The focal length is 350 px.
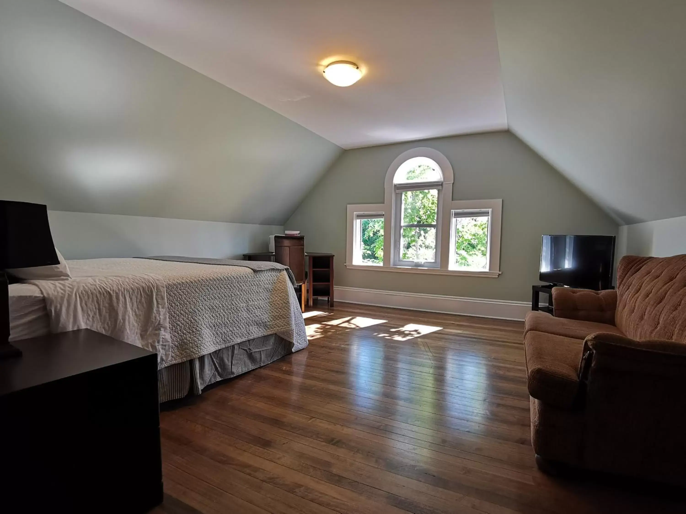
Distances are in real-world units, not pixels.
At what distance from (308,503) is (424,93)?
3.27 meters

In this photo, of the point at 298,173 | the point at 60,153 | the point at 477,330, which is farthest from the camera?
the point at 298,173

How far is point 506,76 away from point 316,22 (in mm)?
1560

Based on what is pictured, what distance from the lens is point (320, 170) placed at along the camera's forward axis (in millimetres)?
5496

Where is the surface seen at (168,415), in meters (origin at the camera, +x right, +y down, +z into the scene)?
(-1.02, 0.93, 2.04)

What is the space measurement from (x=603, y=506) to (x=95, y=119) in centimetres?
384

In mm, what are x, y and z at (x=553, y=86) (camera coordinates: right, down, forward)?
(1422, -1149, 2355)

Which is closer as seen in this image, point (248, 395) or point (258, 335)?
point (248, 395)

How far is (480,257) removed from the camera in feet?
15.5

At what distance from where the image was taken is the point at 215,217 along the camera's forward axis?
4.76 meters

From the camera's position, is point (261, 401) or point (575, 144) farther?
point (575, 144)

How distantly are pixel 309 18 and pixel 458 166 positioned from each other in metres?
3.08

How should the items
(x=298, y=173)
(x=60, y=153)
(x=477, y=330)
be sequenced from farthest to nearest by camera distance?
(x=298, y=173) → (x=477, y=330) → (x=60, y=153)

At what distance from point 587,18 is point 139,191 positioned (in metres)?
3.79

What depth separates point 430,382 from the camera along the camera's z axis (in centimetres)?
252

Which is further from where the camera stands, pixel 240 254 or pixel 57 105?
pixel 240 254

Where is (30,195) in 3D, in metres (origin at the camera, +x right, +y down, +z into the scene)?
(-2.60, -0.51, 2.90)

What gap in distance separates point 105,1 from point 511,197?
4.32 m

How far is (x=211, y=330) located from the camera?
2.44 meters

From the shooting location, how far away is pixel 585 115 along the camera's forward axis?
2383mm

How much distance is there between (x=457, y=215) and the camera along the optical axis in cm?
477

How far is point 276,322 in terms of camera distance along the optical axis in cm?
298

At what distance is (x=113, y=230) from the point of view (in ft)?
12.0
